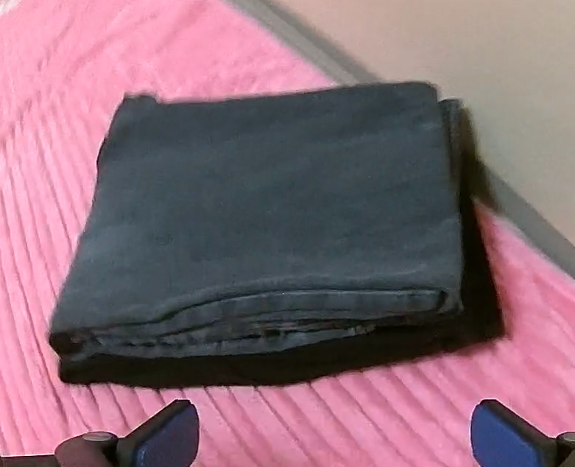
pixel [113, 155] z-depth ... 50.6 centimeters
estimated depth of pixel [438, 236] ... 35.1 centimeters
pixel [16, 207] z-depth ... 58.2 centimeters
